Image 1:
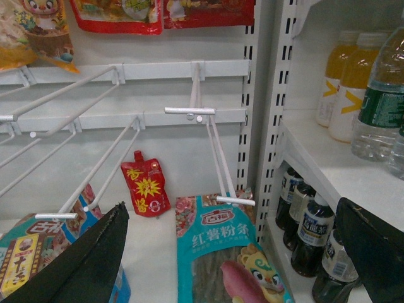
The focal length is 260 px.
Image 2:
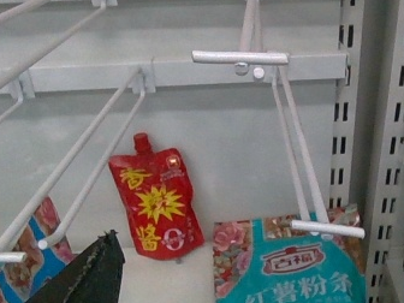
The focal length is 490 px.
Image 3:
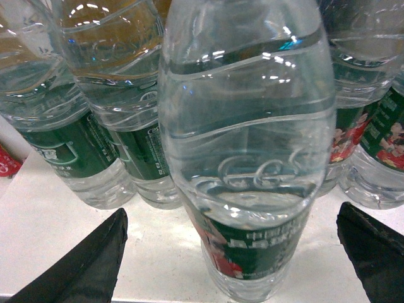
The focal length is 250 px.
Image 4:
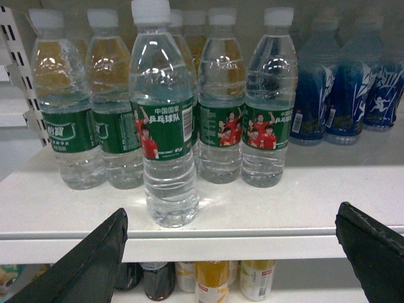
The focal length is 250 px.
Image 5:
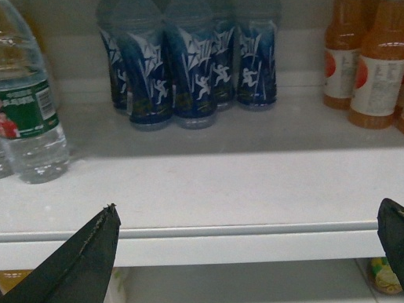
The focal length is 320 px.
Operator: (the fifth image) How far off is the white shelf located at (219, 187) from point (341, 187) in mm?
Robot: 139 mm
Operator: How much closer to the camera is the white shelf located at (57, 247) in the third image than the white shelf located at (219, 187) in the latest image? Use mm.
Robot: 120 mm
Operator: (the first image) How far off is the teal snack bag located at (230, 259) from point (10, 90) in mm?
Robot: 542 mm
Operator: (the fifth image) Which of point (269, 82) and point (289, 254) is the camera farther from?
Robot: point (269, 82)
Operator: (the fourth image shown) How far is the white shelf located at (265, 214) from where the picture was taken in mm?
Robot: 317 mm
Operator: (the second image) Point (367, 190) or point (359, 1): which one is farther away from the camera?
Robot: point (367, 190)
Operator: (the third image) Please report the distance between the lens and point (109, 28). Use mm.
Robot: 131 mm
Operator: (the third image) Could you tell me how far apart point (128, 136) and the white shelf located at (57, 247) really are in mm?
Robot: 154 mm
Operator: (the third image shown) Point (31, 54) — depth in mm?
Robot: 143 mm
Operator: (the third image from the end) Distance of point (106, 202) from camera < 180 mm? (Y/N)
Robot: N
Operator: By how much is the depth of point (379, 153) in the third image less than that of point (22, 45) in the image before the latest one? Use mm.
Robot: 320 mm
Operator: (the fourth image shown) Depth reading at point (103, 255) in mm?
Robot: 79 mm
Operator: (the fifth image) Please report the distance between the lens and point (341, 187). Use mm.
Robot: 349 mm
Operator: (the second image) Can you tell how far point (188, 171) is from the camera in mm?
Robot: 646 mm
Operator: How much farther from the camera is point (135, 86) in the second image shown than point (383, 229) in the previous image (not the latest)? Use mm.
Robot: 468 mm
